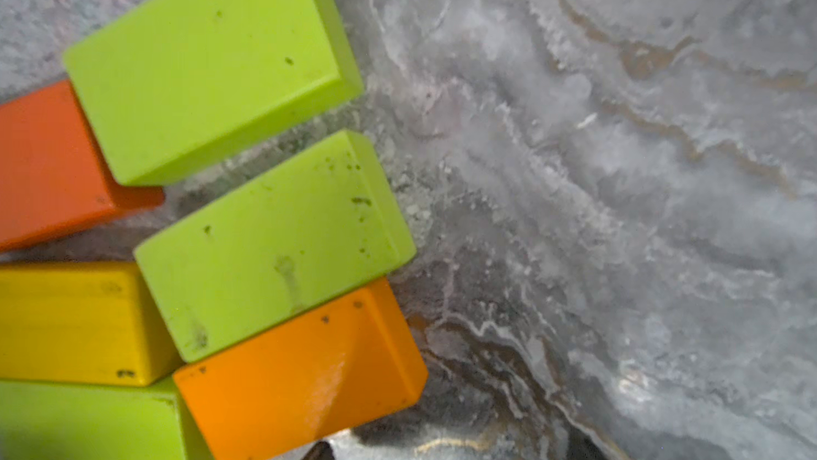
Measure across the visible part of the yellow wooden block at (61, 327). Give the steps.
Real size ≈ 2.8 cm
Opposite edges: (60, 263), (62, 381)
Size in the image = √((62 - 60)² + (381 - 263)²) = 118 px
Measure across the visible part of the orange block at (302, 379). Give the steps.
Real size ≈ 2.6 cm
Opposite edges: (278, 325), (328, 435)
Size in the image = √((328 - 278)² + (435 - 325)²) = 121 px
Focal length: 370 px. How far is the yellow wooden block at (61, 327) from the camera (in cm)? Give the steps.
Distance = focal length × real size / size in the image = 370 × 2.8 / 118 = 8.8 cm
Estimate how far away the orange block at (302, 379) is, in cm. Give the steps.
Distance = focal length × real size / size in the image = 370 × 2.6 / 121 = 8.0 cm
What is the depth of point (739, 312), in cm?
8.7
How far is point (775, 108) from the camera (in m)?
0.080
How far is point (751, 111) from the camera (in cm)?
8.0
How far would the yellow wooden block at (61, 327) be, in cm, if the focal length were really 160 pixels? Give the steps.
Distance = focal length × real size / size in the image = 160 × 2.8 / 118 = 3.8 cm
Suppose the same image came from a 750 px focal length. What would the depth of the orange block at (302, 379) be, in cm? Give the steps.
Distance = focal length × real size / size in the image = 750 × 2.6 / 121 = 16.1 cm
